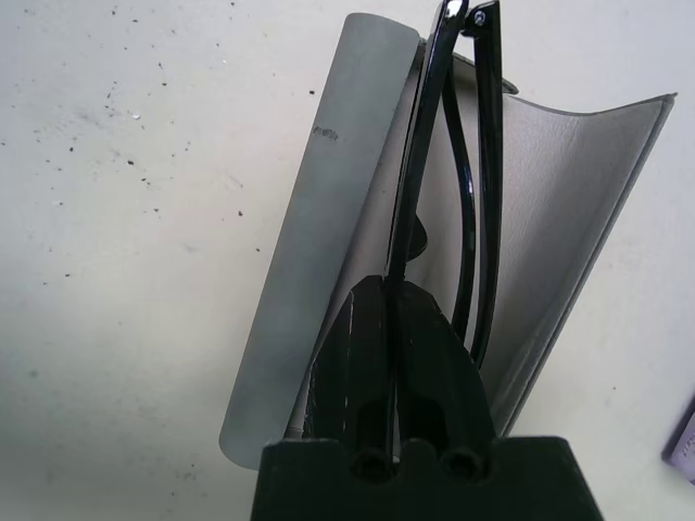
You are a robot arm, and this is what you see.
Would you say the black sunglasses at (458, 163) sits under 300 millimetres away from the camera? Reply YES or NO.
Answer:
YES.
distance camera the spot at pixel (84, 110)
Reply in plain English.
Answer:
137 millimetres from the camera.
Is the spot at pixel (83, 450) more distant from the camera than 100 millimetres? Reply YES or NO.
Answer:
YES.
